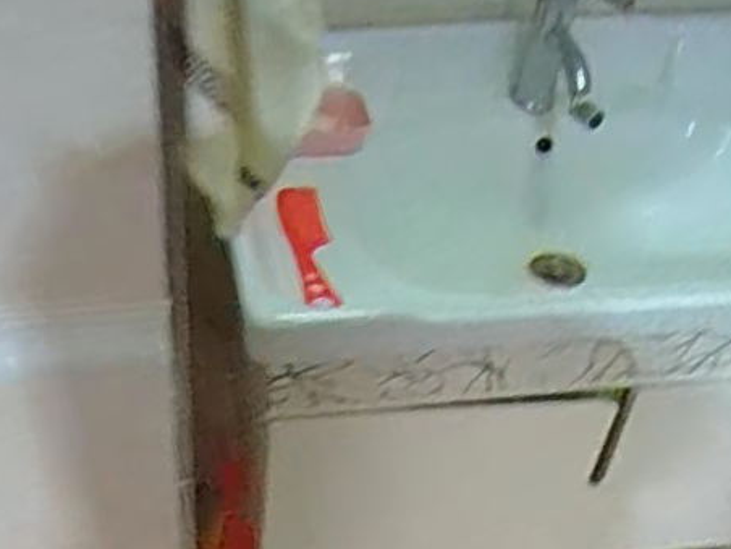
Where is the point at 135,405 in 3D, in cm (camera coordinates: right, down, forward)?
(-17.1, 9.7, 68.8)

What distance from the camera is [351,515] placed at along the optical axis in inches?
41.85

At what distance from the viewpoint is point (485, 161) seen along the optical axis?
4.104ft

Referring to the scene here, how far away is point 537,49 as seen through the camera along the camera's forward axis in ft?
3.97

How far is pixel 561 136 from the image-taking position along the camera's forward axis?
4.115 feet

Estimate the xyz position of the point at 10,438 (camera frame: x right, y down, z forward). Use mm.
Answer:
(-268, 123, 689)

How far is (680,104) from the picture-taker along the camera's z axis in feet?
4.00

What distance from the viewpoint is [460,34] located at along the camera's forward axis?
1.18 meters

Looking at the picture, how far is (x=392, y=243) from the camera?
47.15 inches

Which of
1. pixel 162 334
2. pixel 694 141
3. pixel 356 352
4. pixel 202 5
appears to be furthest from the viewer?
pixel 694 141

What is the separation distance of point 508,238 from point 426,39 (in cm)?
26.6

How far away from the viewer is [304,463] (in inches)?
39.24

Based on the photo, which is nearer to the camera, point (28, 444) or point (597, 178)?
point (28, 444)

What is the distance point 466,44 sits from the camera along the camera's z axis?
1.20 metres

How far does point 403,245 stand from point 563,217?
8.05 inches

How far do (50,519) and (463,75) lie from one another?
74.4 centimetres

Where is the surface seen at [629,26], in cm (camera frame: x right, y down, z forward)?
(31.2, -29.6, 121.8)

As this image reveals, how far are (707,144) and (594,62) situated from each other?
169 millimetres

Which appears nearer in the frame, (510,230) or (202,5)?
(202,5)

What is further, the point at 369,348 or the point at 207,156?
the point at 369,348

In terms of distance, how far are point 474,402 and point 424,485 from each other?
0.13 meters

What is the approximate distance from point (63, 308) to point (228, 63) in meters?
0.20

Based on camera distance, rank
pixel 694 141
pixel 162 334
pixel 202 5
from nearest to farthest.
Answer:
pixel 202 5 → pixel 162 334 → pixel 694 141
